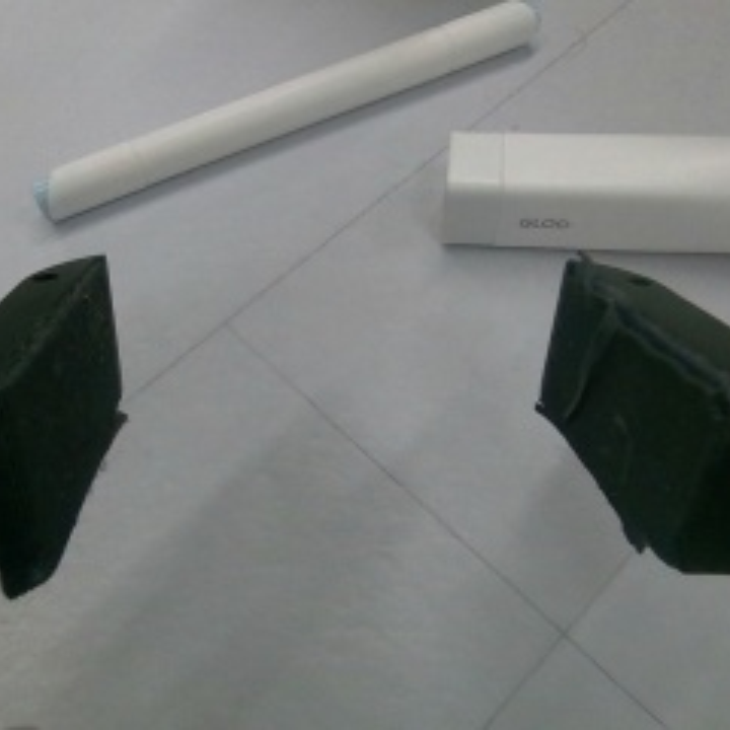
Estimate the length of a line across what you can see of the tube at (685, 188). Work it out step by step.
Actual span ≈ 2.4 cm
Endpoints: (685, 250), (686, 135)
Span in pixels = sqrt((686 - 685)^2 + (250 - 135)^2) = 115 px
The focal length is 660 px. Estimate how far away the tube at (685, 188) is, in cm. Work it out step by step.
Depth = focal length * actual span / span in pixels = 660 * 2.4 / 115 = 13.8 cm
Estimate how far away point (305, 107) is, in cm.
17.7
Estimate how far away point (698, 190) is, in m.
0.133
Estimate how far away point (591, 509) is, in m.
0.123
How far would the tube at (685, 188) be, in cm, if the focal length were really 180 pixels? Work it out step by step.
Depth = focal length * actual span / span in pixels = 180 * 2.4 / 115 = 3.8 cm
